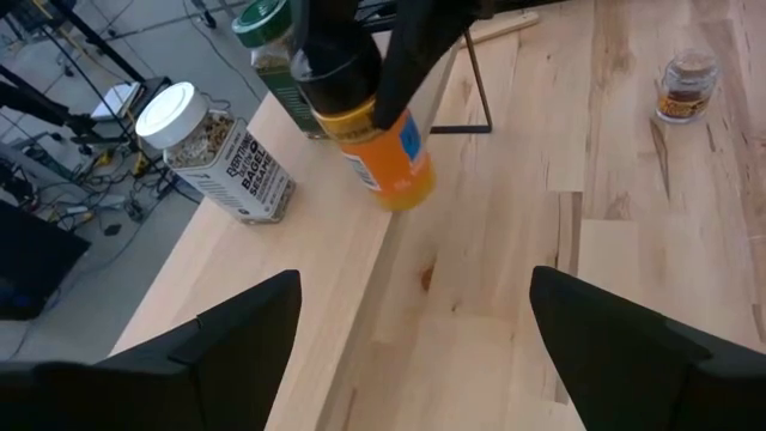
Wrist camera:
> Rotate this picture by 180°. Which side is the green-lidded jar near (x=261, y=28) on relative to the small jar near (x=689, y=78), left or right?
right
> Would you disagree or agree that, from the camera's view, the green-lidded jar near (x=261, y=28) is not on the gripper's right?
agree
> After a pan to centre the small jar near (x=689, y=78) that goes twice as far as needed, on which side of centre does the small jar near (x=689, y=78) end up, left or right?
left
